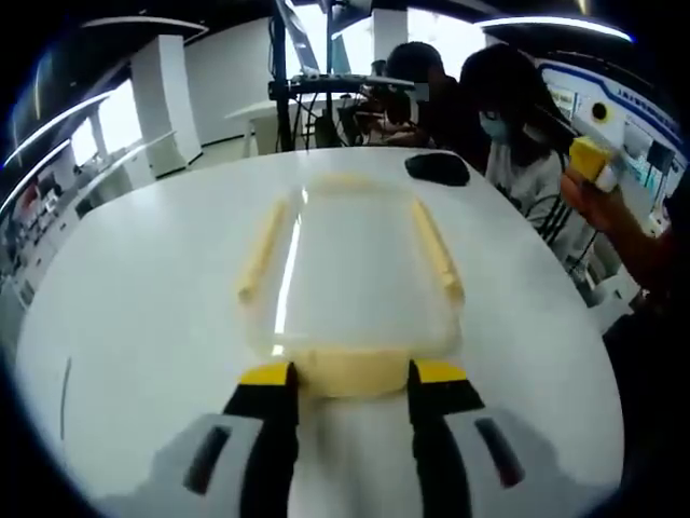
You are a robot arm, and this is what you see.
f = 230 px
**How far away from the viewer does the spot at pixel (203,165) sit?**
Looks like 108 in.

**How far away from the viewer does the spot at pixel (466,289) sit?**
Looks like 6 in.

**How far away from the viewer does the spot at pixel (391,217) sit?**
Looks like 9 in.

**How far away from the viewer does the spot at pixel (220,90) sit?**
Looks like 112 in.

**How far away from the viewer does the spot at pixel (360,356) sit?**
Looks like 4 in.

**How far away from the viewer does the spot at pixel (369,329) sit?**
Looks like 5 in.

